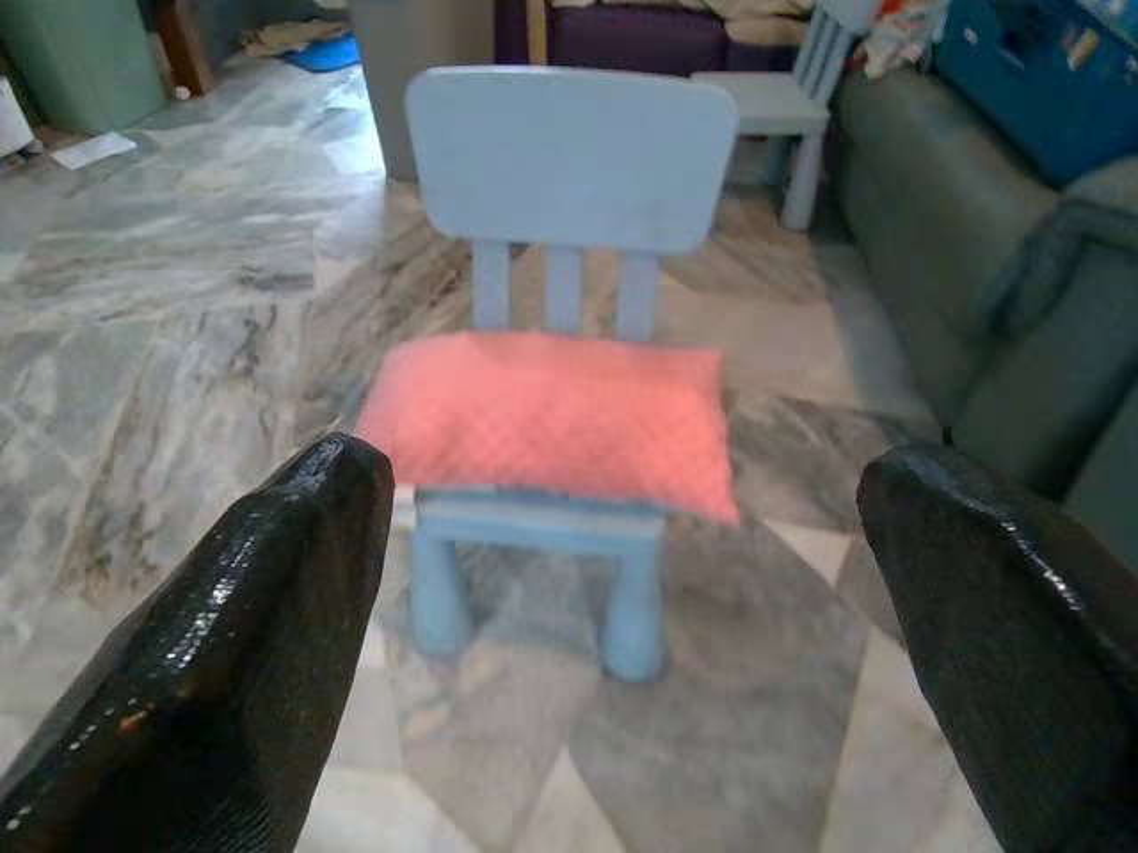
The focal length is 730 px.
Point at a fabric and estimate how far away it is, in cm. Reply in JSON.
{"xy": [523, 409], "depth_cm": 79.7}
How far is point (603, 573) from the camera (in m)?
1.077
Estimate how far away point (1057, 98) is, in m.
1.016
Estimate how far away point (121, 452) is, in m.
1.258
